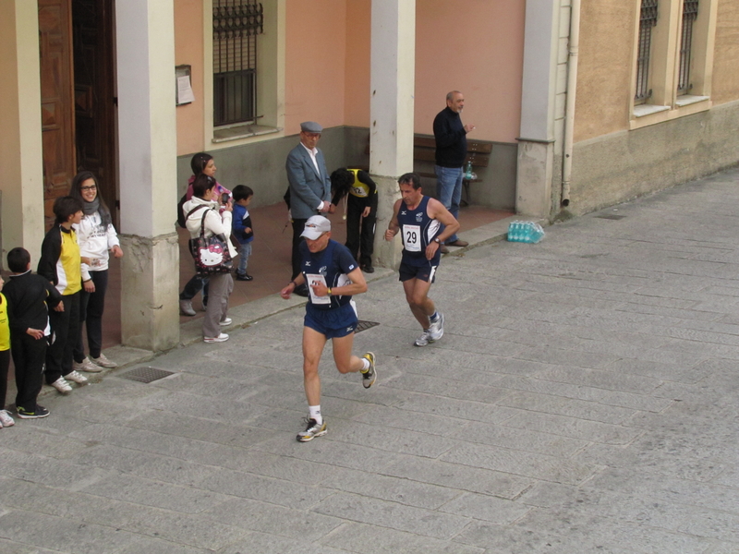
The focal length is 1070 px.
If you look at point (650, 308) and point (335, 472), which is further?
point (650, 308)

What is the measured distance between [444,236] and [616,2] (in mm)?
7390

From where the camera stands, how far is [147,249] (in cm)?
873

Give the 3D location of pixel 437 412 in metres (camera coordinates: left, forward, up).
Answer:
(-0.49, 7.77, -0.99)

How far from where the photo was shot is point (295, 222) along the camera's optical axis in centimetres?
1051

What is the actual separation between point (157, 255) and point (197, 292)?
1.22m

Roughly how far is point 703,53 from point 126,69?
478 inches

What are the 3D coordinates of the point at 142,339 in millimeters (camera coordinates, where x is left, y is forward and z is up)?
(1901, 8938, -523)

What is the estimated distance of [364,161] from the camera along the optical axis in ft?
51.9

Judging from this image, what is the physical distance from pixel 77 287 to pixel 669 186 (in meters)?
11.8

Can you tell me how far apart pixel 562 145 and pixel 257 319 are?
6.13m

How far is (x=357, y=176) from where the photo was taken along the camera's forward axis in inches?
435

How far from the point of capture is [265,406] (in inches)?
311

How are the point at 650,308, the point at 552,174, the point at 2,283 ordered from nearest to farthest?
the point at 2,283 < the point at 650,308 < the point at 552,174

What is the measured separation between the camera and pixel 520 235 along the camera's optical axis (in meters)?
13.3

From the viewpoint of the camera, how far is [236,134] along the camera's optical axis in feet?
45.1

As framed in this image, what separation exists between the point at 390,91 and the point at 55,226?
4.63 metres

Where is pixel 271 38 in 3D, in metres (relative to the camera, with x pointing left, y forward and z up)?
(1.30, 14.12, 3.16)

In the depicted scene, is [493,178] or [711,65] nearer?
[493,178]

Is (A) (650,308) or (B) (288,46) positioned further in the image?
(B) (288,46)

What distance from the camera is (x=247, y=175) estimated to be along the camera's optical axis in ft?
45.6

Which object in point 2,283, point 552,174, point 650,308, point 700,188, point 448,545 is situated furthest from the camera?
point 700,188

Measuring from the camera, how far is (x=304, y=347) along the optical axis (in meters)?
7.33
